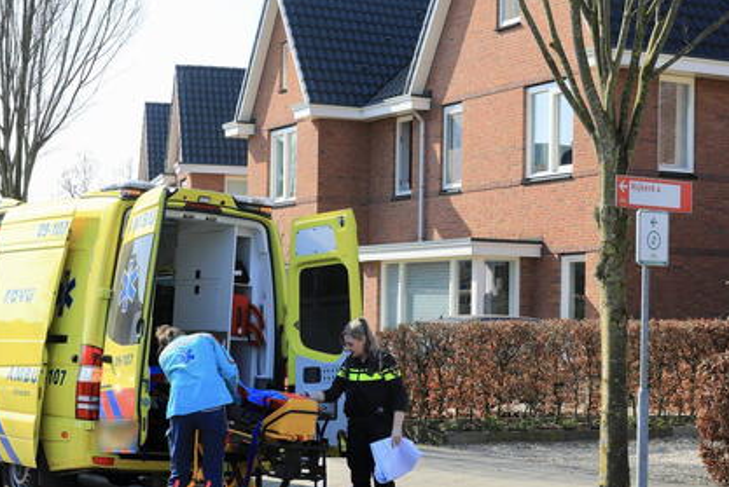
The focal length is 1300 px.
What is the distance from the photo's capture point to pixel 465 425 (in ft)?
54.0

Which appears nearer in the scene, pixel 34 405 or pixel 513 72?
pixel 34 405

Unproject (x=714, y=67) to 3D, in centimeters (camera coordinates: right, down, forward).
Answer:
(601, -303, 2252)

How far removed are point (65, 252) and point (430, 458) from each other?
593 cm

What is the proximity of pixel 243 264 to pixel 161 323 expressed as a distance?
1094 mm

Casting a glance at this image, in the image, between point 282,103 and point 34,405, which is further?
point 282,103

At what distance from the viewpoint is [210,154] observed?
39574mm

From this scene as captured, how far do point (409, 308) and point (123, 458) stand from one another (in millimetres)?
16183

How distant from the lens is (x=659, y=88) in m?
22.7

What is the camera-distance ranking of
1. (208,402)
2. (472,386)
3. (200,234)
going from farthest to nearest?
(472,386)
(200,234)
(208,402)

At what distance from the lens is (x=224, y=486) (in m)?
9.90

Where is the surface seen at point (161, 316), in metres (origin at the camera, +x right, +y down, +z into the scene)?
(-1.88, 0.68, 11.94)

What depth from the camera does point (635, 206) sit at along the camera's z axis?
31.3ft

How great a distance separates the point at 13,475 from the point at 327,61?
20.0 m

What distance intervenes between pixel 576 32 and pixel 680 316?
42.3 ft

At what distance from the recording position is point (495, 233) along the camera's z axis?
25008 mm

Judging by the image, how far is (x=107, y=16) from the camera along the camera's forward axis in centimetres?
2220

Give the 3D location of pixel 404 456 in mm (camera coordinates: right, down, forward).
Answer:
(308, 1635, 9920)

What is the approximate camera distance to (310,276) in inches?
454

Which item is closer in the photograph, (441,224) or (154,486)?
(154,486)

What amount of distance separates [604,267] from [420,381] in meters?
7.07

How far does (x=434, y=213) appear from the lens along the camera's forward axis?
2706 centimetres

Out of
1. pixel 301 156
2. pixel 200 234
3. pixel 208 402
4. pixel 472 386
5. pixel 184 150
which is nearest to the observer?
pixel 208 402
